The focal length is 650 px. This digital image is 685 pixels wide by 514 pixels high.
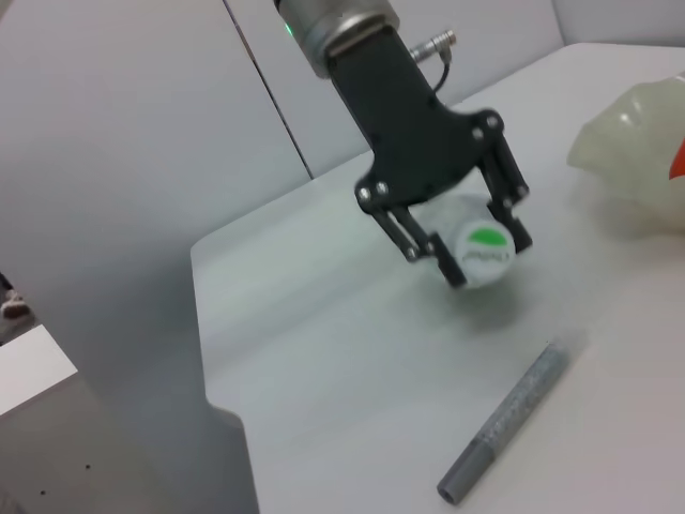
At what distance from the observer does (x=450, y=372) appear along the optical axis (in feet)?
1.320

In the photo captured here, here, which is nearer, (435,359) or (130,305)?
(435,359)

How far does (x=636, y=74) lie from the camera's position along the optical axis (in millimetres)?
703

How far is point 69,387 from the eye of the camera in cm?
115.0

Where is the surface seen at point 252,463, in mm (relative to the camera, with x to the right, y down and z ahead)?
(-61, 128, 408)

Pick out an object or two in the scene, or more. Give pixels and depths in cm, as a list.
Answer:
- glue stick (485, 255): 38.5 cm

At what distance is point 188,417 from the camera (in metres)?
0.935

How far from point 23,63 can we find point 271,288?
0.383 metres

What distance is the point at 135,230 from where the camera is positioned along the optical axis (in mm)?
819

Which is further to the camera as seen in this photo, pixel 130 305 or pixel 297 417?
pixel 130 305

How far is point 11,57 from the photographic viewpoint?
710 millimetres

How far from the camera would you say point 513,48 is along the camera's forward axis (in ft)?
2.950

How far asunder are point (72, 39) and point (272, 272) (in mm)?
351

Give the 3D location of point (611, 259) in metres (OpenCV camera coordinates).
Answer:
(0.174, 0.001, 0.433)

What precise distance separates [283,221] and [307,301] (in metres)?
0.228

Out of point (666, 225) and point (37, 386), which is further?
point (37, 386)

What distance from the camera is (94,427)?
1.193 meters

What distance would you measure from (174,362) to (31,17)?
458 mm
